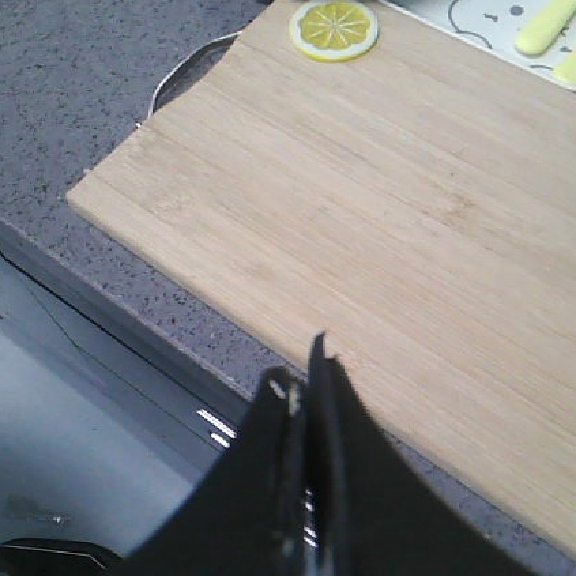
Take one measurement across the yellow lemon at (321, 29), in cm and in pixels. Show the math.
True size ≈ 5.8 cm
Opposite edges: (289, 29), (377, 29)
Size in the image = 377 - 289 = 88 px
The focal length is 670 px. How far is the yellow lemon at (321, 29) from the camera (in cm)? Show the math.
Depth = focal length * true size / size in the image = 670 * 5.8 / 88 = 44.2 cm
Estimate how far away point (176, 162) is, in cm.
39.2
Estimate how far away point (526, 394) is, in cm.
32.0
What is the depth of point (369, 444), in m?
0.09
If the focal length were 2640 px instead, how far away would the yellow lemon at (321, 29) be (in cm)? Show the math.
Depth = focal length * true size / size in the image = 2640 * 5.8 / 88 = 174.0 cm
